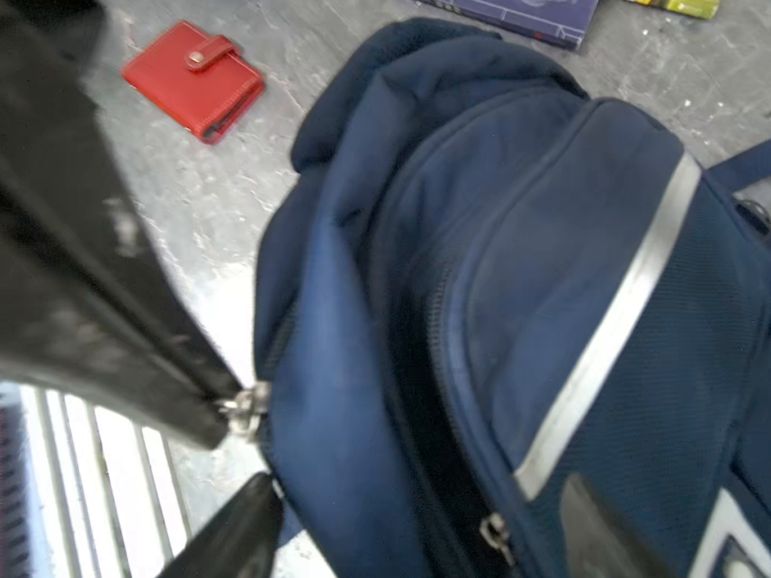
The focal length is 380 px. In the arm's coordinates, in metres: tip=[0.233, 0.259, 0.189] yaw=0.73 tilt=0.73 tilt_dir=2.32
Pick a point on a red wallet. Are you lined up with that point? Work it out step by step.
Red wallet: at (192, 80)
Spot straight below the gripper: (425, 419)
Offset right in the image ≈ -0.199 m
Offset up in the image ≈ 0.264 m
Image right, in the arm's axes = (cos(yaw), sin(yaw)) = (cos(0.73), sin(0.73)) = (0.745, 0.667)
Image up, in the arm's axes = (-sin(yaw), cos(yaw)) = (-0.667, 0.745)
Move = offset right × image right + offset up × image up = -0.199 × (0.745, 0.667) + 0.264 × (-0.667, 0.745) = (-0.324, 0.064) m
New position = tip + move = (0.233, 0.259) + (-0.324, 0.064) = (-0.091, 0.323) m
Distance to move = √((-0.324)² + 0.064²) = 0.330 m
Lined up (within 0.02 m)? 0.330 ≥ 0.02, so no
